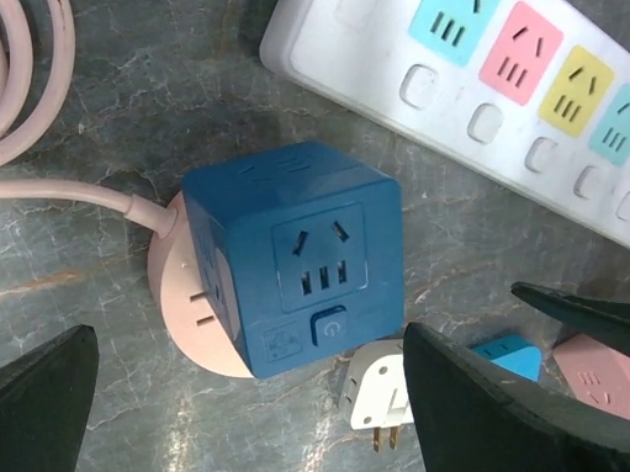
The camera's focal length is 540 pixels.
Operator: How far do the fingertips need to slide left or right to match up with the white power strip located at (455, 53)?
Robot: 8.5 cm right
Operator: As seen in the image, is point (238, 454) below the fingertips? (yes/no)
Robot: Yes
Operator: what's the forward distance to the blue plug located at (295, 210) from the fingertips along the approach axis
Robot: 3.4 cm
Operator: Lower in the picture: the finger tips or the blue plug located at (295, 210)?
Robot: The finger tips
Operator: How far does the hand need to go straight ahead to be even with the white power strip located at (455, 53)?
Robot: 12.5 cm
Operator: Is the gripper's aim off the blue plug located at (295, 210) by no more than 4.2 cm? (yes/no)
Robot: Yes
